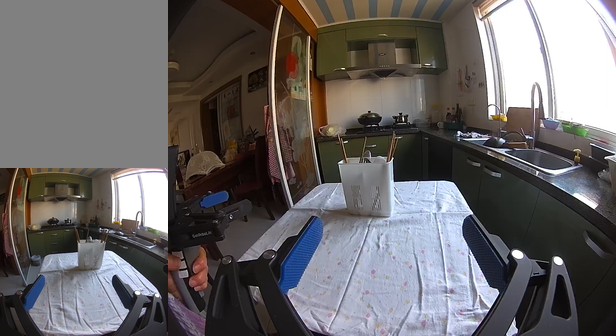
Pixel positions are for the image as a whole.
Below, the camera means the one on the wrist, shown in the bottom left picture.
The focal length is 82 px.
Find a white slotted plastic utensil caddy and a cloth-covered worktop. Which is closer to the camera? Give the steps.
White slotted plastic utensil caddy: at (91, 254), depth ≈ 41.5 cm
Cloth-covered worktop: at (79, 298), depth ≈ 27.3 cm
Comparison: 27.3 < 41.5
Answer: cloth-covered worktop
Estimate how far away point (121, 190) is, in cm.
120.3
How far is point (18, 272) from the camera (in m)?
1.30
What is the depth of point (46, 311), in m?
0.21
